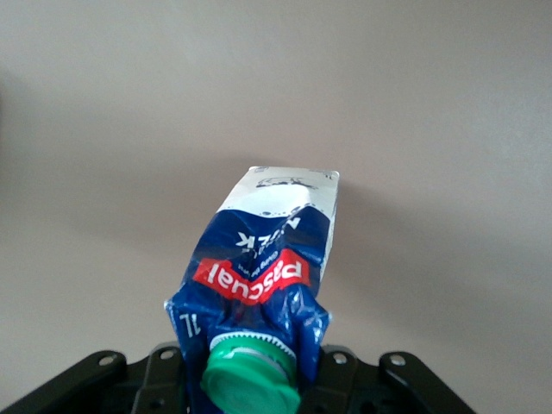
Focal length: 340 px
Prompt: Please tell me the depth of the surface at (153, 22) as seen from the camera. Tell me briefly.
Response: Approximately 0.337 m.

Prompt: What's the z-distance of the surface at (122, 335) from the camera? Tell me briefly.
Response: About 0.442 m from the camera.

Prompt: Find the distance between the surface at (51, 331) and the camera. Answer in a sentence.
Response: It's roughly 0.455 m from the lens.

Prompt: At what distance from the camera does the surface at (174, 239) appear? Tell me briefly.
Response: Roughly 0.396 m from the viewpoint.

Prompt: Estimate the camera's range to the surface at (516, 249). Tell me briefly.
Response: Close to 0.352 m.

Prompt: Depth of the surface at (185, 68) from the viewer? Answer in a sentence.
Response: It's 0.345 m away.

